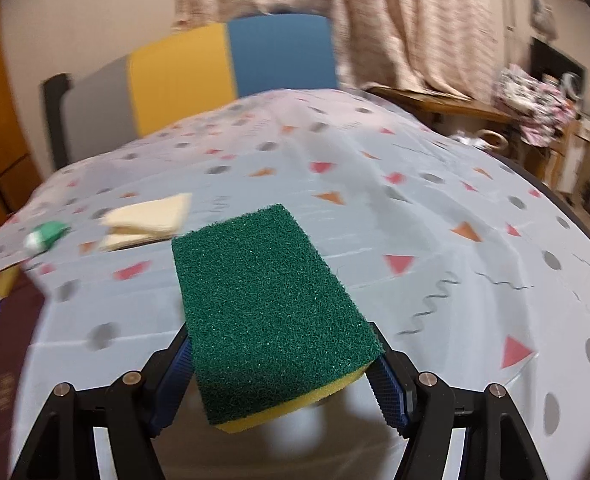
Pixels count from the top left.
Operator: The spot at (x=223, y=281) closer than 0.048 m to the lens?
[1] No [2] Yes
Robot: 1
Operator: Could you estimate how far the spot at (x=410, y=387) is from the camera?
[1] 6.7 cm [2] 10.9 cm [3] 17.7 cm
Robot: 1
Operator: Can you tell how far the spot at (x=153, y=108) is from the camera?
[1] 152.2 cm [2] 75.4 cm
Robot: 2
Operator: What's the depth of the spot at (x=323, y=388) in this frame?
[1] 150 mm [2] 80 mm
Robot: 2
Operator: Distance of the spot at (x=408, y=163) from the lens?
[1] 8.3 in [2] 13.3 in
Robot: 2
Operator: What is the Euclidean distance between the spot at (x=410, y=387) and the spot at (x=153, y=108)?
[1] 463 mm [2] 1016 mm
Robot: 2
